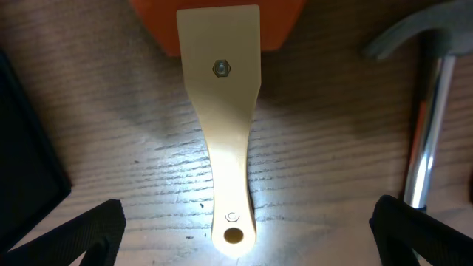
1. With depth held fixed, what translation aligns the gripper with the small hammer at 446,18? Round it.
Right by 3 inches / up by 3 inches
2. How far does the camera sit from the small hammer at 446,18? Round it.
About 4 inches
